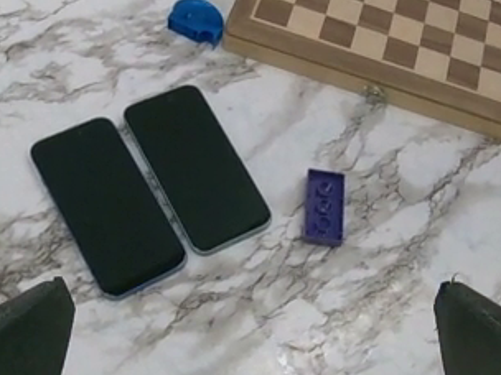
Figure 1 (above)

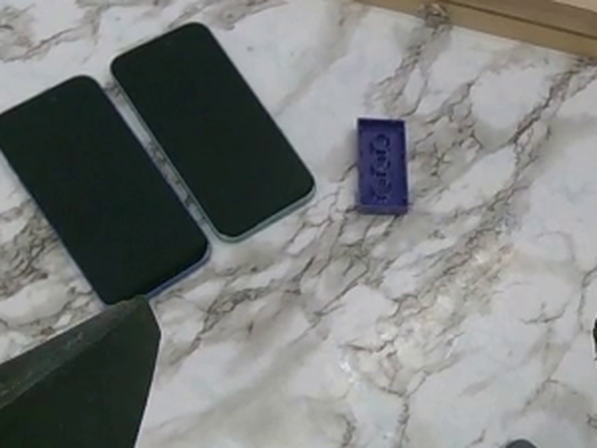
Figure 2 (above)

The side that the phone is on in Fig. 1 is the left.
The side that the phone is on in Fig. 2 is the left.
